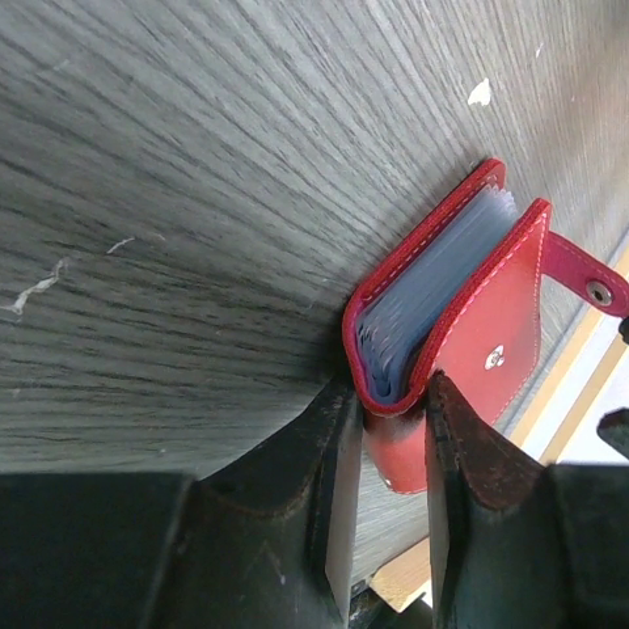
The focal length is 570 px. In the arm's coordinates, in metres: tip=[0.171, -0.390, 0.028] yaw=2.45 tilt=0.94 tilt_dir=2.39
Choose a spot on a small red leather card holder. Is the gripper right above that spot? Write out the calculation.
Small red leather card holder: pixel (481, 346)
Going straight down, the gripper lands at: (350, 361)
Gap right in the picture ≈ 0.023 m
Gap up in the picture ≈ 0.004 m
Picture right, in the arm's axes = (cos(yaw), sin(yaw)) = (cos(2.45), sin(2.45)) = (-0.770, 0.638)
Picture up, in the arm's axes = (-sin(yaw), cos(yaw)) = (-0.638, -0.770)
Move = gap right * picture right + gap up * picture up = 0.023 * (-0.770, 0.638) + 0.004 * (-0.638, -0.770) = (-0.020, 0.012) m
Goal = tip + move = (0.171, -0.390) + (-0.020, 0.012) = (0.151, -0.378) m
Length of the move = sqrt((-0.020)^2 + 0.012^2) = 0.023 m
Lined up (within 0.02 m)? 0.023 >= 0.02, so no
